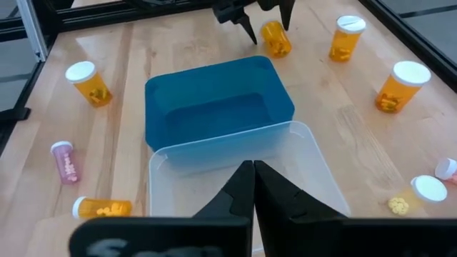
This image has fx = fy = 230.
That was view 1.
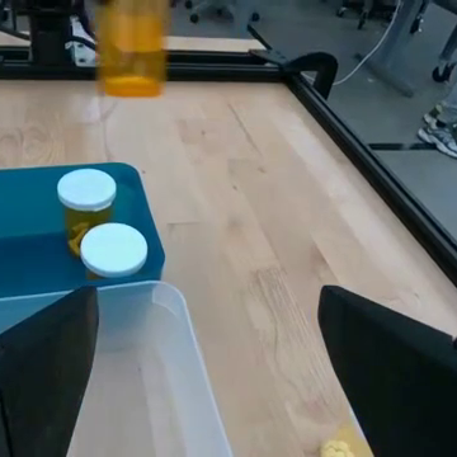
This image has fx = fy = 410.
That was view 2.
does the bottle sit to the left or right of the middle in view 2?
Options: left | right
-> left
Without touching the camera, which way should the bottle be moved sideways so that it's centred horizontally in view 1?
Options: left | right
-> right
